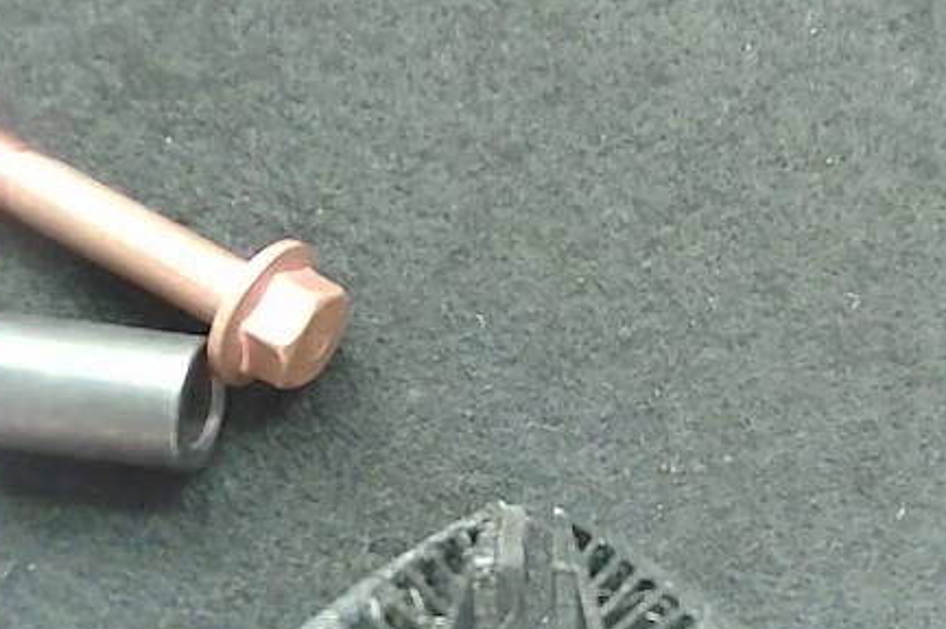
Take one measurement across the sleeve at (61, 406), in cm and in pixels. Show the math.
Real size ≈ 1.9 cm
Opposite edges: (56, 454), (73, 320)
Size in the image = √((73 - 56)² + (454 - 320)²) = 135 px
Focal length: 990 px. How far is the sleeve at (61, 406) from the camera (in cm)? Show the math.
Distance = focal length · real size / size in the image = 990 · 1.9 / 135 = 13.9 cm
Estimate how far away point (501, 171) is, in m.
0.161
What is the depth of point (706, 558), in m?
0.152
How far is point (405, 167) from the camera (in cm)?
16.1
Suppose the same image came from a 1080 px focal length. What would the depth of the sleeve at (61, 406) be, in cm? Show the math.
Distance = focal length · real size / size in the image = 1080 · 1.9 / 135 = 15.2 cm
